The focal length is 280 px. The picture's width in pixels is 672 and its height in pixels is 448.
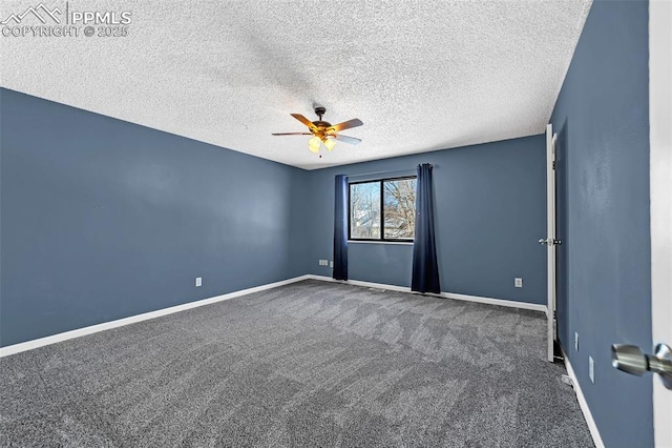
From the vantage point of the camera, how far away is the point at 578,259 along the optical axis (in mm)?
1890

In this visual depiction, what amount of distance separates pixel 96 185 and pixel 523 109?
471 cm

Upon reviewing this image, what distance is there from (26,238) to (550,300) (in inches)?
185

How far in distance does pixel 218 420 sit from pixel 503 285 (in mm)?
3889

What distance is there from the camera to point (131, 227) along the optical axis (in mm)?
3404

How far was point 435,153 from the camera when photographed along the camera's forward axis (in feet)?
15.3

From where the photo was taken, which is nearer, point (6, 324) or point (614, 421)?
point (614, 421)

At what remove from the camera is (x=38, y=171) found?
2719mm

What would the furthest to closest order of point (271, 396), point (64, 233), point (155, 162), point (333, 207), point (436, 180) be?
point (333, 207) > point (436, 180) > point (155, 162) > point (64, 233) > point (271, 396)

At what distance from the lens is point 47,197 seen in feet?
9.11

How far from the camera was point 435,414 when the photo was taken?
171 cm

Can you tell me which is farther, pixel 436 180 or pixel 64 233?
pixel 436 180

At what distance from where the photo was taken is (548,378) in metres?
2.10

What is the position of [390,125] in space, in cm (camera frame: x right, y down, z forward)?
(66, -120, 347)

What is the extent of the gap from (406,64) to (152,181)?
328cm

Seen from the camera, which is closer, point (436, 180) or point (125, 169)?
point (125, 169)

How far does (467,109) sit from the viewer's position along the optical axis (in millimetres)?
3031

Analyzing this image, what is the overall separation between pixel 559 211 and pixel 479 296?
6.41ft

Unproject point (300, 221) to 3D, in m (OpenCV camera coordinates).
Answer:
(-0.74, -0.06, 5.95)

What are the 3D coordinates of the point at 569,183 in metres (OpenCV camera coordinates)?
(1.76, -0.30, 2.14)

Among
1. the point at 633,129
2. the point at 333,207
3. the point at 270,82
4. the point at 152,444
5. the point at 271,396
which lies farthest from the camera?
the point at 333,207

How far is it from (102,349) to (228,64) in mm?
2754

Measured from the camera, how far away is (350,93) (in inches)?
103
